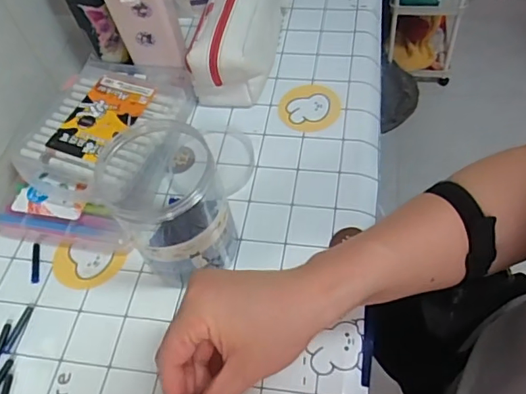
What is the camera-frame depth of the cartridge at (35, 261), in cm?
53.3
